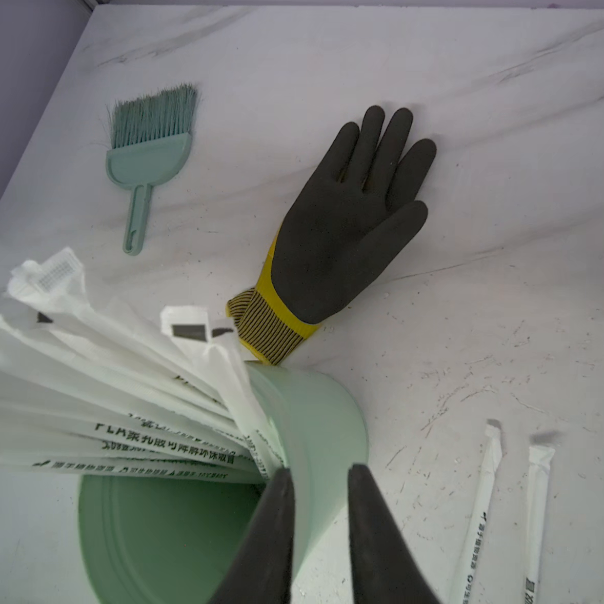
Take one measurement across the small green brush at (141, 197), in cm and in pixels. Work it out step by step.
Real size ≈ 19.3 cm
Endpoints: (134, 255), (155, 93)
Apparent size = √((155 - 134)² + (255 - 93)²) = 163 px
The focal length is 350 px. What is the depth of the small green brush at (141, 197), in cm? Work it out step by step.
Depth = focal length × real size / apparent size = 350 × 19.3 / 163 = 41.4 cm
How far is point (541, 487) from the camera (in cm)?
22.5
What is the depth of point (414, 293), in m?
0.28
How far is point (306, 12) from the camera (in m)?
0.39
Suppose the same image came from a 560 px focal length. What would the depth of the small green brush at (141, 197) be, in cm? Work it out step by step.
Depth = focal length × real size / apparent size = 560 × 19.3 / 163 = 66.3 cm
